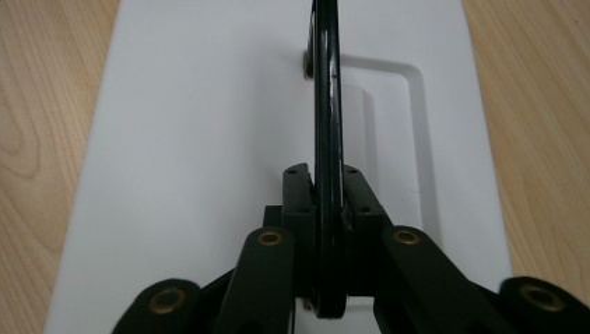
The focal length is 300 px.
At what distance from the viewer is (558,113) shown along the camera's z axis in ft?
0.668

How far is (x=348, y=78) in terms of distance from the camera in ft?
0.570

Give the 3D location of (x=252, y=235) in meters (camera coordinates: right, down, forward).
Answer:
(-0.010, 0.017, 0.074)

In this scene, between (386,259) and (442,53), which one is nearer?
(386,259)

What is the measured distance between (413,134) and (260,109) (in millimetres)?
87

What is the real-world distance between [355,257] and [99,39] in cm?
16.4

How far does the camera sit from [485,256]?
16.5 cm

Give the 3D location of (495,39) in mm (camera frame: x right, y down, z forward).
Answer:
(138, -87, 207)

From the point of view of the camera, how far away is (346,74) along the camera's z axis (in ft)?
0.571

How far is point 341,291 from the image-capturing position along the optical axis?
7.8 centimetres

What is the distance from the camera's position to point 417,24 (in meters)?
0.191

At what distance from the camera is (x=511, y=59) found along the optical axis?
0.677 feet

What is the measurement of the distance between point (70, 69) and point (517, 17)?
0.932ft

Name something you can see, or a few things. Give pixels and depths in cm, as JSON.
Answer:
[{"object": "lid", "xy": [209, 140], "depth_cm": 15.2}, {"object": "handle", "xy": [325, 84], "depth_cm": 9.0}]

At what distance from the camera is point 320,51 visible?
0.299ft

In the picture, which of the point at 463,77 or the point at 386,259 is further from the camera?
the point at 463,77

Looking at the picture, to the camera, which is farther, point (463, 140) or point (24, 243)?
point (463, 140)

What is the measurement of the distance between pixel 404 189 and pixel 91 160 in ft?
0.517
